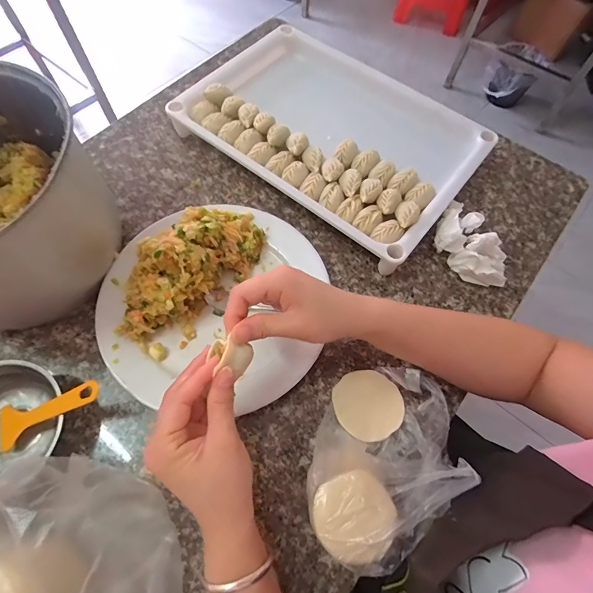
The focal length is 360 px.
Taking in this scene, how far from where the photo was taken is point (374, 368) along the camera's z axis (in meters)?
0.39

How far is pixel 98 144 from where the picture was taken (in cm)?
50.6

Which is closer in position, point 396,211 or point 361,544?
point 361,544

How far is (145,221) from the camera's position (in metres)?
0.46

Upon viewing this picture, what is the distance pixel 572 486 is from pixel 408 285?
0.807ft

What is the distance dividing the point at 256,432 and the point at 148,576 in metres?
0.14

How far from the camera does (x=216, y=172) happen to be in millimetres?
498

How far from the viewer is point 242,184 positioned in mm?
490

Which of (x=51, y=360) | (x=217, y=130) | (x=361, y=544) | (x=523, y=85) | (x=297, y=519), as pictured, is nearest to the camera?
(x=361, y=544)

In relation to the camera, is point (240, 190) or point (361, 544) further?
point (240, 190)

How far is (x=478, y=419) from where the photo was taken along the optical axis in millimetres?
553

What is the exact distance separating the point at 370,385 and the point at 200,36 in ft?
6.81

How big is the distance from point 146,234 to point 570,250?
1.61m

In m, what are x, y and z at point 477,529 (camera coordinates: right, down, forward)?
(0.129, 0.166, 0.254)

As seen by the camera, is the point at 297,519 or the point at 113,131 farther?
the point at 113,131

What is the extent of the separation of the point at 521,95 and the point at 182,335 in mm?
1845

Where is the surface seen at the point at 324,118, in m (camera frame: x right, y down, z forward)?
(0.049, -0.310, 0.624)

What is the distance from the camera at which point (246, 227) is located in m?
0.42

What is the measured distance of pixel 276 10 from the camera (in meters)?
1.78

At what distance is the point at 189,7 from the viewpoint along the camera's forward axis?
189.4 centimetres

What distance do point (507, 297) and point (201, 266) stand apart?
359 mm

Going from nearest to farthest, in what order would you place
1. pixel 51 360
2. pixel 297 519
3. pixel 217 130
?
1. pixel 297 519
2. pixel 51 360
3. pixel 217 130

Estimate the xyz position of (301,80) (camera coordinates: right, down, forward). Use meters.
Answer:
(0.008, -0.357, 0.590)
